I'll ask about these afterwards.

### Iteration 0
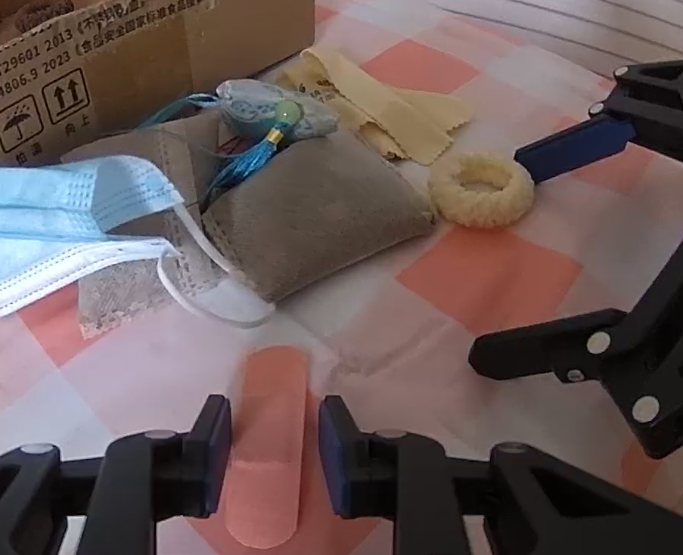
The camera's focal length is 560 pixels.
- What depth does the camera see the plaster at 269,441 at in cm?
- 15.4 centimeters or so.

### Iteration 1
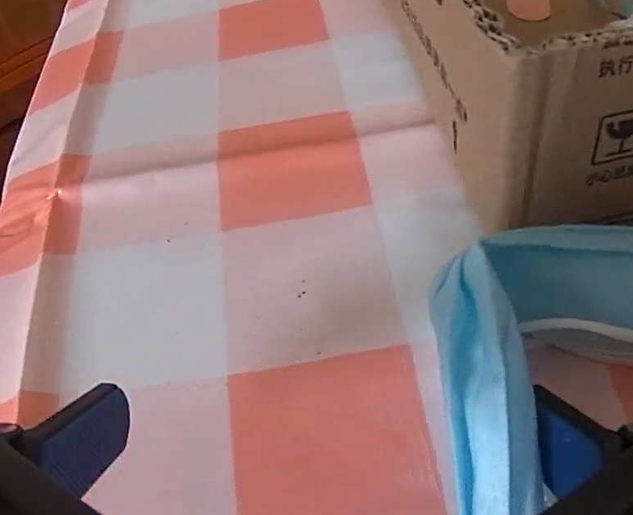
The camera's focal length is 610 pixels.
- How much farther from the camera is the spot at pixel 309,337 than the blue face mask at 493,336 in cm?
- About 6.3 centimeters.
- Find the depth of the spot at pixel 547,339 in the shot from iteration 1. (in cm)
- About 16.4 centimeters.

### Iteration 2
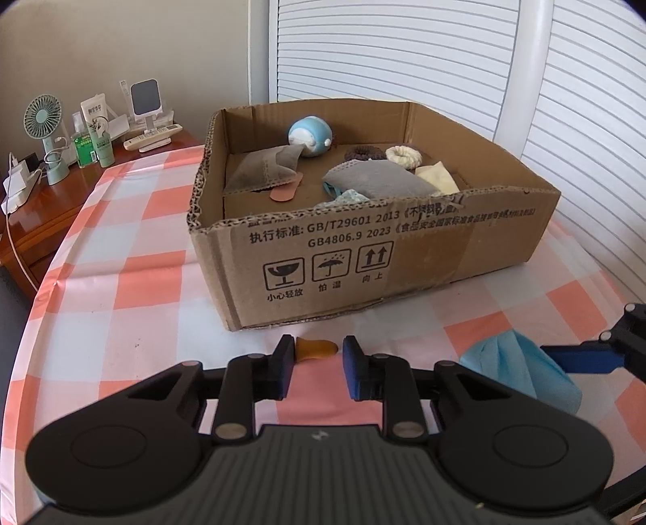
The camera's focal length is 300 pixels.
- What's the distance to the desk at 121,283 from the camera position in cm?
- Depth: 19.8 centimeters.
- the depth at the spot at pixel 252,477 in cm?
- It's 4.3 centimeters away.
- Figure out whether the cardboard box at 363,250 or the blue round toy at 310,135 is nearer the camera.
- The cardboard box, it seems.

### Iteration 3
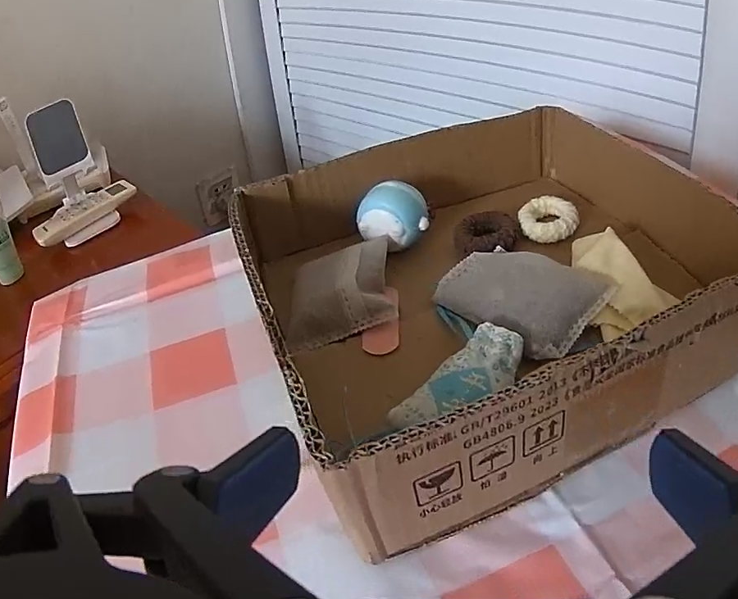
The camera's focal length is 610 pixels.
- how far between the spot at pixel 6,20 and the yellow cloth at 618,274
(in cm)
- Approximately 87.3 centimeters.
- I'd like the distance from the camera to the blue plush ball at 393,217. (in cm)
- Around 39.2 centimeters.
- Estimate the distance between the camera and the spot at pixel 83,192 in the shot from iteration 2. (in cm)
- Approximately 41.3 centimeters.
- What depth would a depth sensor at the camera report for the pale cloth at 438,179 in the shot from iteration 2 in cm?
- Maybe 25.0 centimeters.
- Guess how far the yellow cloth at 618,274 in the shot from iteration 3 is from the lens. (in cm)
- The camera is 33.1 centimeters from the yellow cloth at 618,274 in the shot from iteration 3.
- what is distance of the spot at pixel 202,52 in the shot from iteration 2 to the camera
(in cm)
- Its depth is about 66.7 centimeters.
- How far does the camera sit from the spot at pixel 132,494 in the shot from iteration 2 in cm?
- 3.4 centimeters, roughly.
